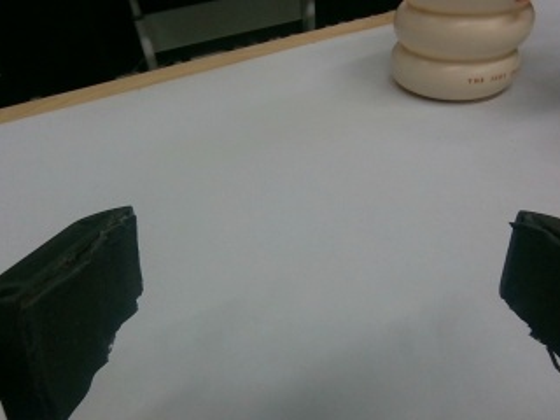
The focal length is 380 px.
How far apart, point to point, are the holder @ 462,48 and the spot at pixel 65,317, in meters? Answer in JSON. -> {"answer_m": 0.299}
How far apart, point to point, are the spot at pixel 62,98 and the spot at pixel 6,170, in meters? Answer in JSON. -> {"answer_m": 0.171}
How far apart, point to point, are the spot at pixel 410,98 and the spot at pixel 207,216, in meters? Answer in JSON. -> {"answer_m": 0.201}
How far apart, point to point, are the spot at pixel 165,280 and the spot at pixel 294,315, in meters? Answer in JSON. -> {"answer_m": 0.069}
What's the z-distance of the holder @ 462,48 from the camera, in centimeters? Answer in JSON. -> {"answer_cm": 27.1}
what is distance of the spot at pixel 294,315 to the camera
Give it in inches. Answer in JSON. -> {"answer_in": 6.7}
